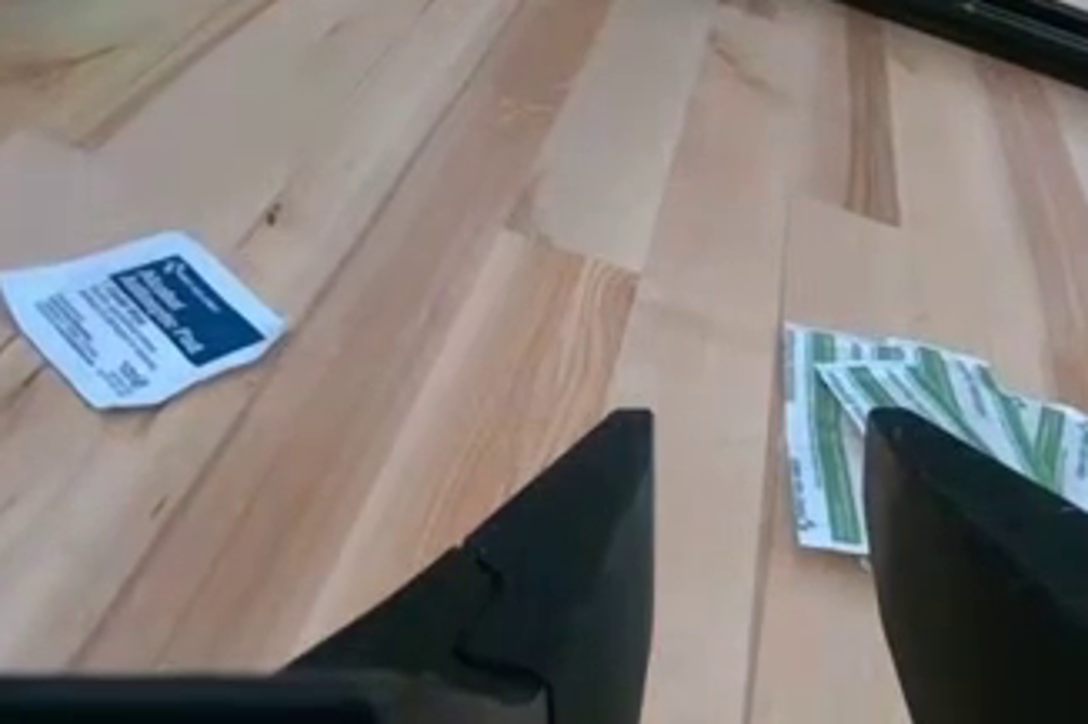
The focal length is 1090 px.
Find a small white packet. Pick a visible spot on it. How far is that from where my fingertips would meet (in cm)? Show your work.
Where the fingertips would meet: pixel (768, 466), depth ≈ 11.0 cm
Small white packet: pixel (138, 315), depth ≈ 25.2 cm
Ahead = object depth - fingertip depth = 25.2 - 11.0 = 14.2 cm
Right of the fingertips ≈ -13.4 cm
Down from the fingertips ≈ -1.0 cm
Total distance = √(ahead² + right² + down²) = √(14.2² + (-13.4)² + (-1.0)²) = 19.5 cm
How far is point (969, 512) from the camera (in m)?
0.081
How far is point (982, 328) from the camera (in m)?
0.357
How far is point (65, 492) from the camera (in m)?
0.211
